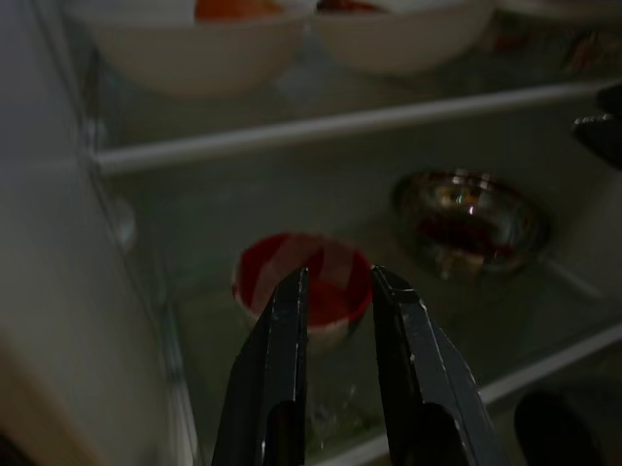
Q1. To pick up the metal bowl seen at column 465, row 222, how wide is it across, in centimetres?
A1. I'd put it at 16.5 centimetres.

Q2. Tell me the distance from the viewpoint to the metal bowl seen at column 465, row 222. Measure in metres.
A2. I'd say 0.470 metres.

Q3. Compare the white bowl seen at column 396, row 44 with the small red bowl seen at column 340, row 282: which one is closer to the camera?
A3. The white bowl, it seems.

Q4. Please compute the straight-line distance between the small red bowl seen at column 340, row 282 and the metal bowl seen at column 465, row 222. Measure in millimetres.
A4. Roughly 184 millimetres.

